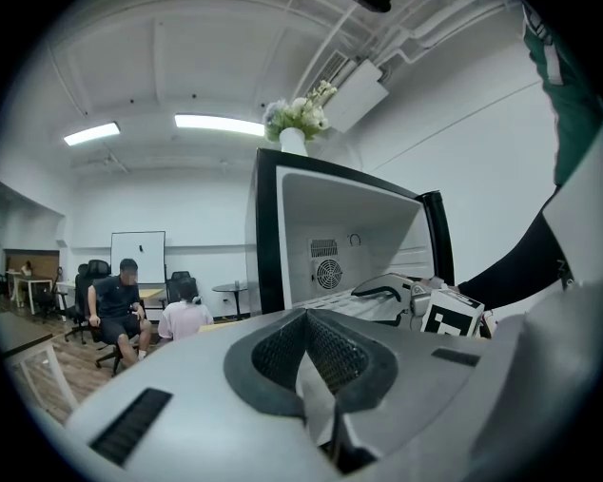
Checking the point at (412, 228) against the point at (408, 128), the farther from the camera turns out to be the point at (408, 128).
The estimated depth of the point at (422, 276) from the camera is 29.6 centimetres.
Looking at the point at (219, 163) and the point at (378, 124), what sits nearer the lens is the point at (378, 124).
